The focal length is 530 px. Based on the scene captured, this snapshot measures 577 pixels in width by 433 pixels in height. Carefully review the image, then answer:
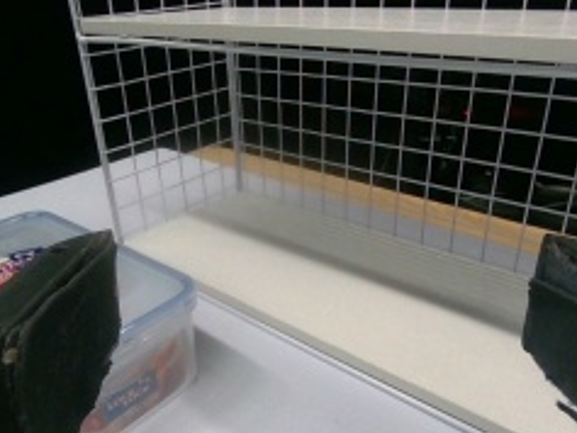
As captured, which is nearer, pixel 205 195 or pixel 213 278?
pixel 213 278

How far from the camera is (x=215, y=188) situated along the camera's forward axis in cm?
60.7

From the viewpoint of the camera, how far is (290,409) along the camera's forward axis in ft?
0.97

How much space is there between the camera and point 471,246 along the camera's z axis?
0.46 metres

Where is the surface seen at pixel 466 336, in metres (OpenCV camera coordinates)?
(0.112, 0.077, 0.336)

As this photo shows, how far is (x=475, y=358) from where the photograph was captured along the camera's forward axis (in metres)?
0.32

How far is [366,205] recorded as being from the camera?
542 mm

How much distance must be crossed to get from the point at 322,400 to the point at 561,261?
24.1 cm

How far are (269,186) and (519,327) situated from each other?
325mm

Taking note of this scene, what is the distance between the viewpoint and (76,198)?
1.956 ft

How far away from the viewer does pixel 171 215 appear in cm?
53.9

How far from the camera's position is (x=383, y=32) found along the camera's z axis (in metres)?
0.25

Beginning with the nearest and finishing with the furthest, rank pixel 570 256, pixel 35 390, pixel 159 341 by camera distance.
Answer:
pixel 35 390 < pixel 570 256 < pixel 159 341

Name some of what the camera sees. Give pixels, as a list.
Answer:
- rack (437, 130)

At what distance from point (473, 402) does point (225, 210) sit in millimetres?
307

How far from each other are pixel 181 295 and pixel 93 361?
200 mm

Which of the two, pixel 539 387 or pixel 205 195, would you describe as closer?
pixel 539 387

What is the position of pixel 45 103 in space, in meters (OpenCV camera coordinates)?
(-0.359, -0.167, 0.772)
